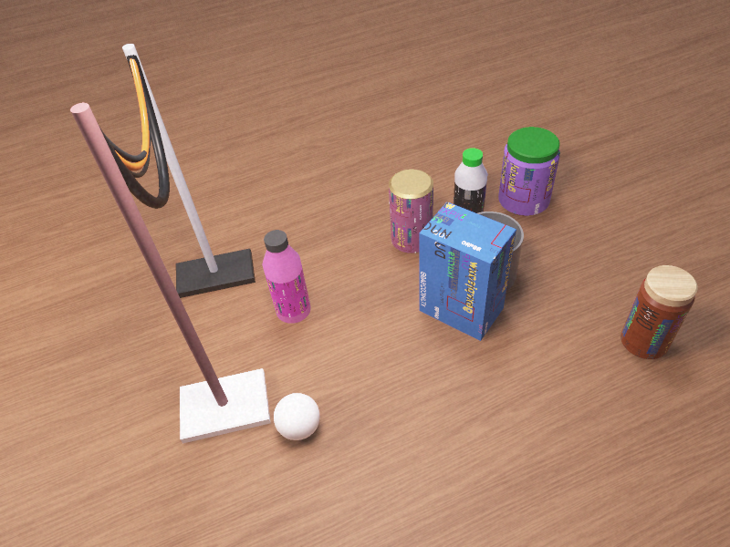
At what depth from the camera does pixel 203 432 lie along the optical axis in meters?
0.755

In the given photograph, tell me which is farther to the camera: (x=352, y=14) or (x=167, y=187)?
(x=352, y=14)

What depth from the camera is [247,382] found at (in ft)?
2.620

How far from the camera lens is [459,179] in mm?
930

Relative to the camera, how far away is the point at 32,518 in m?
0.712

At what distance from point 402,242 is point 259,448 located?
37.5 centimetres

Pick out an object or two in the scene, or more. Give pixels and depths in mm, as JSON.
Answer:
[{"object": "ball", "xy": [297, 417], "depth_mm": 717}, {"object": "jar", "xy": [658, 312], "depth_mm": 723}, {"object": "bottle", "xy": [471, 181], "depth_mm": 921}, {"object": "box", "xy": [464, 269], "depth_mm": 751}]

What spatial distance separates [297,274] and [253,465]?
0.249 metres

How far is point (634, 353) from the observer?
2.603 ft

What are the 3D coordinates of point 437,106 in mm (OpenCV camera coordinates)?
(147, -339, 1220)

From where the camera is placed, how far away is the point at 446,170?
108.3 centimetres

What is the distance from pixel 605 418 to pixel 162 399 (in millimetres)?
571

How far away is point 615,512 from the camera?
670 mm

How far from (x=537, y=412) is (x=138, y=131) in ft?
3.124

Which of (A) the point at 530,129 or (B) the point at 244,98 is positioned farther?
(B) the point at 244,98

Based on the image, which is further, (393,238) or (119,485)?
(393,238)

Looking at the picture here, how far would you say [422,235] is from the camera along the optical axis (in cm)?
75.6

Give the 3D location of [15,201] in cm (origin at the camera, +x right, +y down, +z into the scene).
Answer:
(-64.3, -13.4, 111.1)
